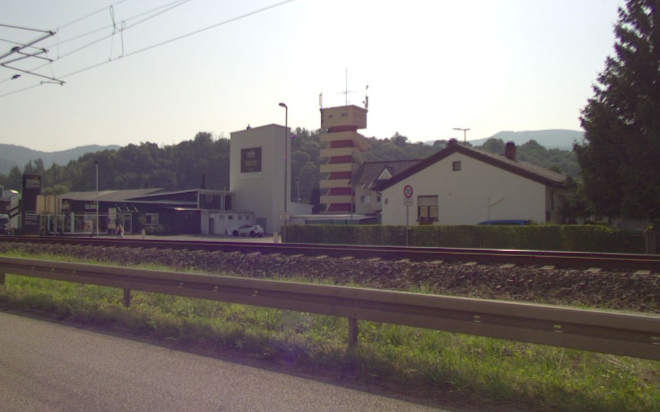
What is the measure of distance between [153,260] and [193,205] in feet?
214

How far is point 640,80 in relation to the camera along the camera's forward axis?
92.4ft

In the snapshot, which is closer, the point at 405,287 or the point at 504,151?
the point at 405,287

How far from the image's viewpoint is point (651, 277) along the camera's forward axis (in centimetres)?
882

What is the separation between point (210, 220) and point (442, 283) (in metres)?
66.8

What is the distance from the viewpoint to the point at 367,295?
9326 millimetres

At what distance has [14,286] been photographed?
20.2 feet

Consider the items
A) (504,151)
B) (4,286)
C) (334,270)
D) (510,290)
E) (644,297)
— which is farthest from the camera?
(504,151)

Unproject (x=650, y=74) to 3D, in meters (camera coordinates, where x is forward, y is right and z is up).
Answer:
(27.94, 14.06, 5.63)

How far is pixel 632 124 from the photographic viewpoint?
29.4 m

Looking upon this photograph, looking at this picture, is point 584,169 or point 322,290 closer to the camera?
point 322,290

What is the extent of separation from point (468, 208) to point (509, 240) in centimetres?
819

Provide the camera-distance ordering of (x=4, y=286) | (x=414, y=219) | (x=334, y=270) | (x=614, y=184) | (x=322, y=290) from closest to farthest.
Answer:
(x=4, y=286) → (x=322, y=290) → (x=334, y=270) → (x=614, y=184) → (x=414, y=219)

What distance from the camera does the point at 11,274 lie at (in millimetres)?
6154

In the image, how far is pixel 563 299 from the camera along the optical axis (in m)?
8.47

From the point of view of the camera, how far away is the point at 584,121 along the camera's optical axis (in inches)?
1216

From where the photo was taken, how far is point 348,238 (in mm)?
29484

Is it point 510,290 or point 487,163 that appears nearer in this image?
point 510,290

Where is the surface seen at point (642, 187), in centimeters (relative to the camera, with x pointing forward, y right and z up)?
(2638, 1294, 74)

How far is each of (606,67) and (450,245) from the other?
39.4 ft

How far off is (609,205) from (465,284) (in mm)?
21064

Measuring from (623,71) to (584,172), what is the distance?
503cm

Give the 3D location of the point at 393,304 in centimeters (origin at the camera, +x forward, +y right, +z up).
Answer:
(879, 89, -140)
